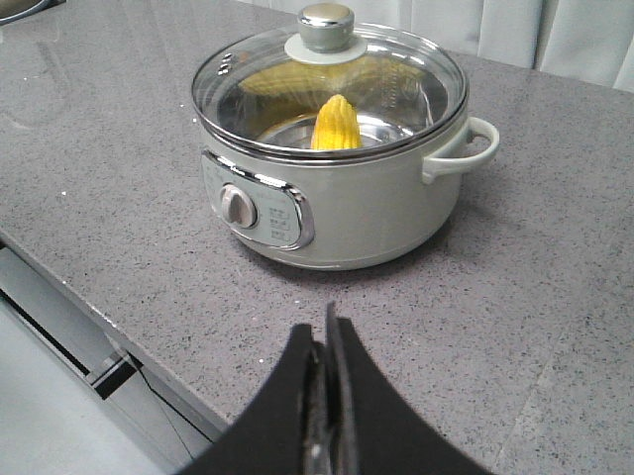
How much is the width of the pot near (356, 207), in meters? roughly 0.246 m
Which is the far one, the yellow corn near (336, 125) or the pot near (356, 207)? Probably the yellow corn.
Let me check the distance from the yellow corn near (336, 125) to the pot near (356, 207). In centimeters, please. Straight line: 12.6 cm.
